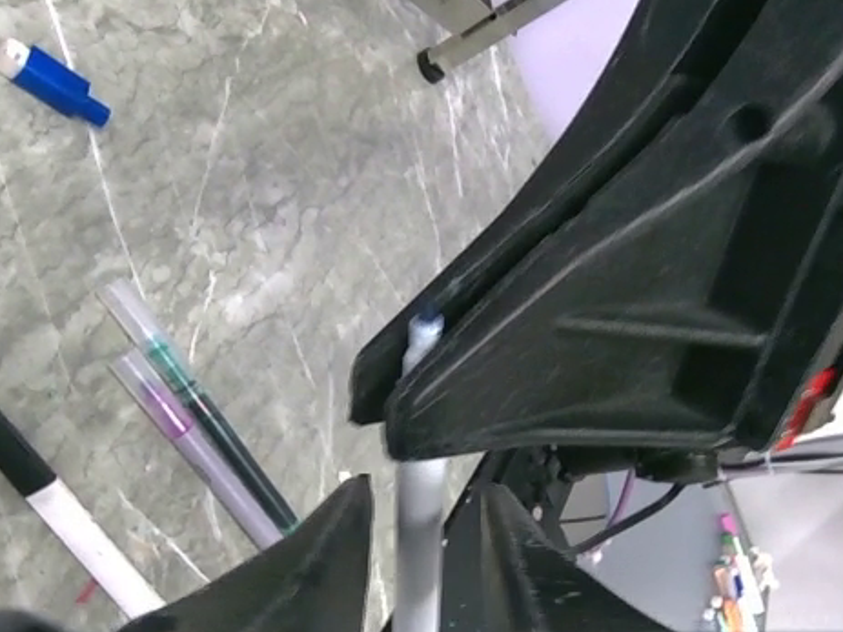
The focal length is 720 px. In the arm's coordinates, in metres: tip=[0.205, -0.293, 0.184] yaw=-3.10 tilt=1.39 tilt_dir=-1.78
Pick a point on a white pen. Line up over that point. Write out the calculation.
White pen: pixel (419, 481)
Where the gripper would land: (49, 569)
Error right in the image ≈ -0.010 m (measured in the arm's xy plane; from this camera angle, the point appears right of the landing spot)
Error up in the image ≈ 0.000 m
Image right, in the arm's axes = (cos(yaw), sin(yaw)) = (cos(-3.10), sin(-3.10)) = (-0.999, -0.042)
Image up, in the arm's axes = (-sin(yaw), cos(yaw)) = (0.042, -0.999)
Move = error right · image right + error up · image up = -0.010 · (-0.999, -0.042) + 0.000 · (0.042, -0.999) = (0.010, 0.000) m
New position = tip + move = (0.205, -0.293) + (0.010, 0.000) = (0.215, -0.293) m
Length of the move = √(0.010² + 0.000²) = 0.010 m
Lined up to begin with (within 0.02 m)? 0.010 < 0.02, so yes
